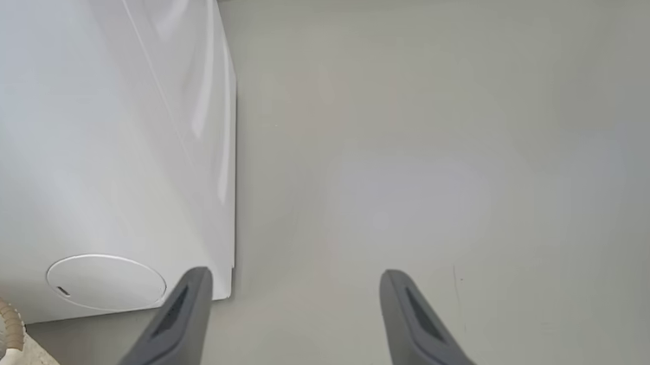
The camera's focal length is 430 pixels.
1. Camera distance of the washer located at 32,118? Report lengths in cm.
Somewhere near 23 cm.
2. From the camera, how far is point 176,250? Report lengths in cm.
Somewhere near 34 cm.
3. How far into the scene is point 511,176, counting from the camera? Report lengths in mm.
About 521 mm.
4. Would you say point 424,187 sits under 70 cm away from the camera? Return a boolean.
true
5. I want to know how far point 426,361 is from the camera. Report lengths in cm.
The depth is 8 cm.
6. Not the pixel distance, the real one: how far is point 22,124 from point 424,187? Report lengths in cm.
Around 41 cm, point to point.
